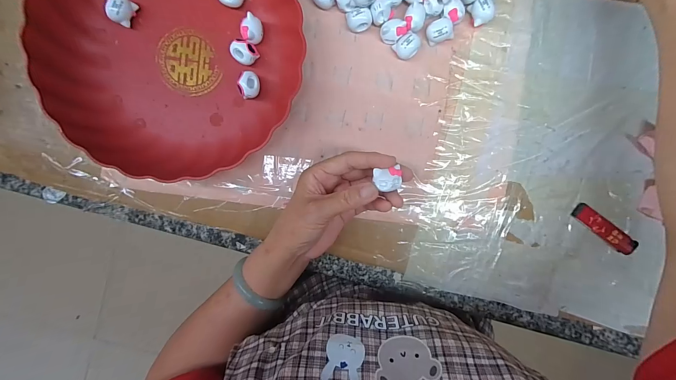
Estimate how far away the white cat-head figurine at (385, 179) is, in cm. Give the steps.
Edge pixels: (372, 178), (402, 178)
Real span ≈ 2.7 cm
Span in the image = 402 - 372 = 30 px
Focal length ≈ 290 px
Distance from the camera = focal length × real span / span in the image = 290 × 2.7 / 30 = 26.1 cm
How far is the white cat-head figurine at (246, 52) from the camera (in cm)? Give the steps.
Edge pixels: (230, 43), (257, 59)
Real span ≈ 3.2 cm
Span in the image = √((257 - 230)² + (59 - 43)²) = 31 px
Distance from the camera = focal length × real span / span in the image = 290 × 3.2 / 31 = 29.9 cm
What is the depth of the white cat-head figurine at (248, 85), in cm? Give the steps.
Edge pixels: (248, 70), (248, 99)
Real span ≈ 3.0 cm
Span in the image = 99 - 70 = 29 px
Distance from the camera = focal length × real span / span in the image = 290 × 3.0 / 29 = 30.0 cm
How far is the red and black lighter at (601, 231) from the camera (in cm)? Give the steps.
Edge pixels: (575, 207), (633, 251)
Real span ≈ 8.2 cm
Span in the image = √((633 - 575)² + (251 - 207)²) = 73 px
Distance from the camera = focal length × real span / span in the image = 290 × 8.2 / 73 = 32.6 cm
